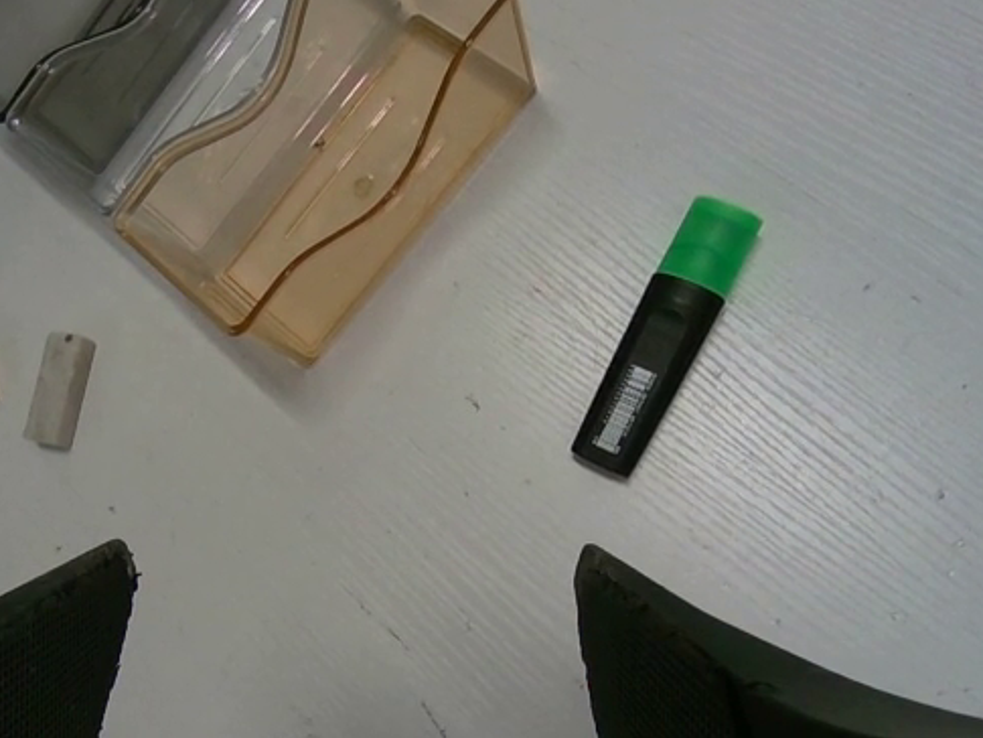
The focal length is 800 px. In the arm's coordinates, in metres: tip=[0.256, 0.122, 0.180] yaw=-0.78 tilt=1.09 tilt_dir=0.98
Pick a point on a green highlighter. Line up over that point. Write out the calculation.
Green highlighter: pixel (667, 337)
Spot straight below the gripper: (510, 587)
Gap right in the image ~ 0.061 m
Gap up in the image ~ 0.089 m
Image right, in the arm's axes = (cos(yaw), sin(yaw)) = (cos(-0.78), sin(-0.78)) = (0.711, -0.703)
Image up, in the arm's axes = (-sin(yaw), cos(yaw)) = (0.703, 0.711)
Move = gap right * image right + gap up * image up = 0.061 * (0.711, -0.703) + 0.089 * (0.703, 0.711) = (0.106, 0.020) m
Target = tip + move = (0.256, 0.122) + (0.106, 0.020) = (0.362, 0.142) m
Distance to move = sqrt(0.106**2 + 0.020**2) = 0.108 m
Lined up before moving (within 0.02 m)? 0.108 >= 0.02, so no
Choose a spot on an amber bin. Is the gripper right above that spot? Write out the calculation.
Amber bin: pixel (345, 159)
Spot straight below the gripper: (510, 587)
Gap right in the image ~ -0.070 m
Gap up in the image ~ 0.189 m
Image right, in the arm's axes = (cos(yaw), sin(yaw)) = (cos(-0.78), sin(-0.78)) = (0.711, -0.703)
Image up, in the arm's axes = (-sin(yaw), cos(yaw)) = (0.703, 0.711)
Move = gap right * image right + gap up * image up = -0.070 * (0.711, -0.703) + 0.189 * (0.703, 0.711) = (0.083, 0.184) m
Target = tip + move = (0.256, 0.122) + (0.083, 0.184) = (0.339, 0.306) m
Distance to move = sqrt(0.083**2 + 0.184**2) = 0.202 m
Lined up (within 0.02 m)? 0.202 >= 0.02, so no
